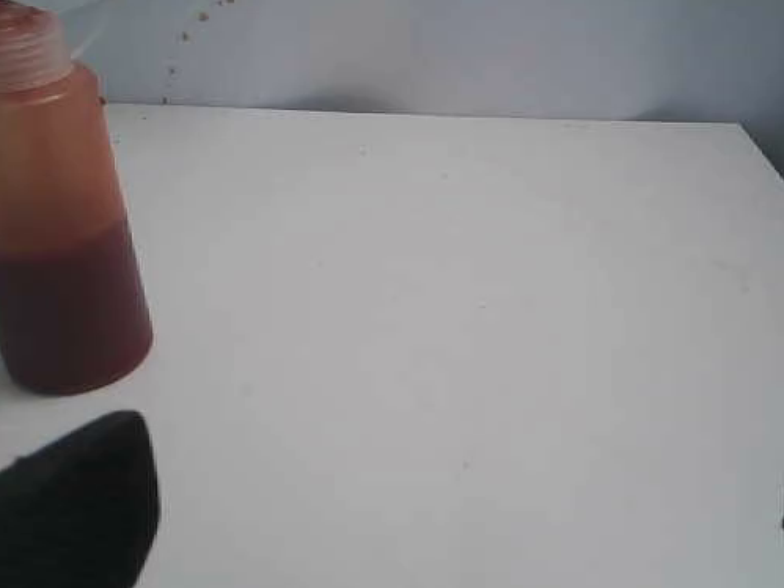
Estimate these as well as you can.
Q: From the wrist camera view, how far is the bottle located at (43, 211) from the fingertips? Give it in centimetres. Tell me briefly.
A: Distance from the claw tips to the bottle located at (43, 211) is estimated at 28.0 cm.
